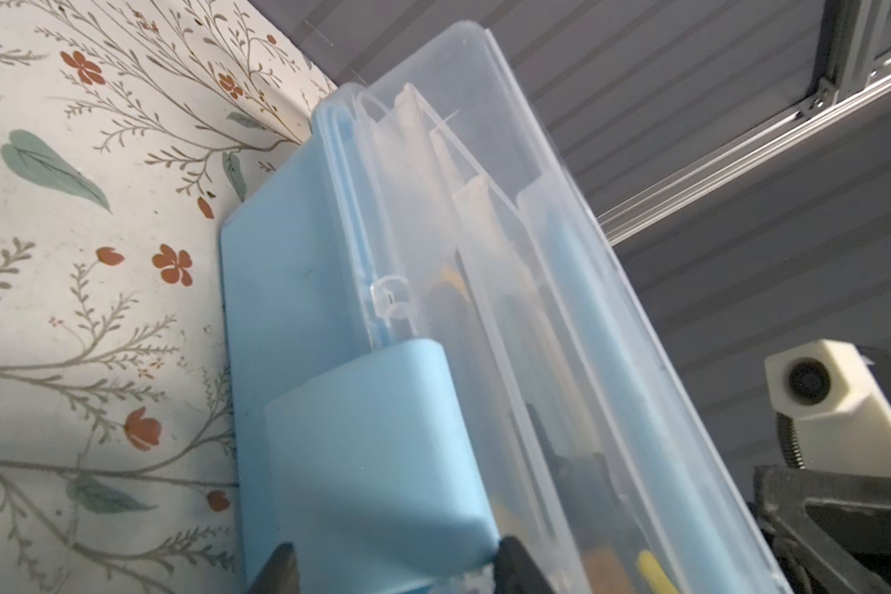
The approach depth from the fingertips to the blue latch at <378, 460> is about 2 cm.
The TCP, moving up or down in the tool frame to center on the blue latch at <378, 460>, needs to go 1 cm up.
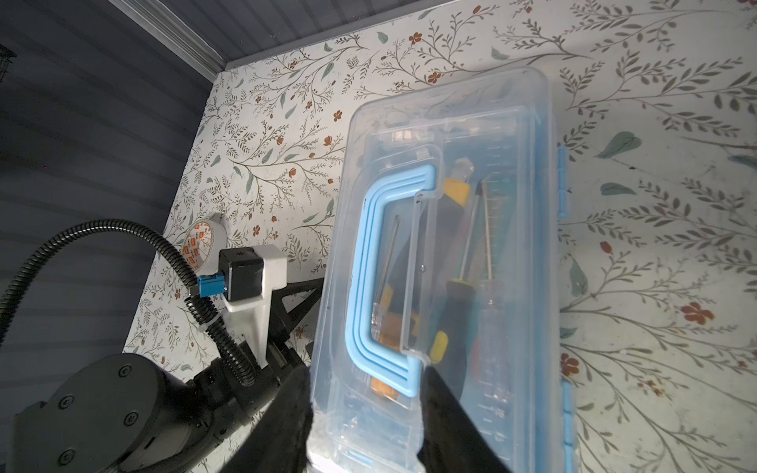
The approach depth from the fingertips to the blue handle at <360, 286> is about 8 cm.
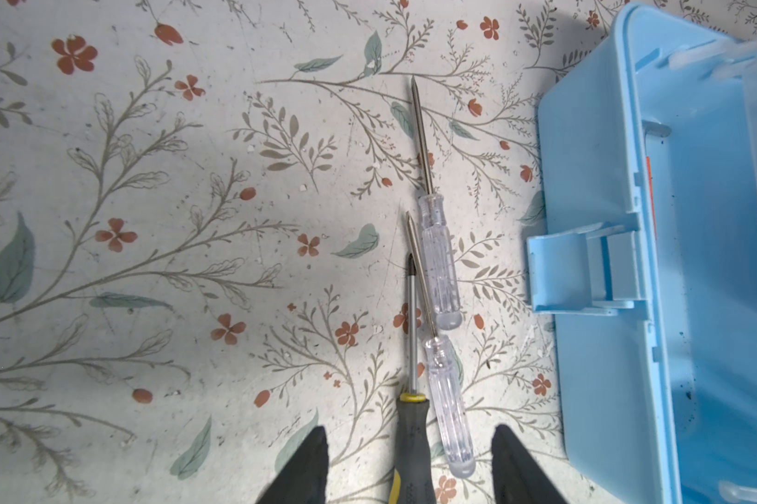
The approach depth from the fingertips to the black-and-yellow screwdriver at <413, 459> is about 4 cm.
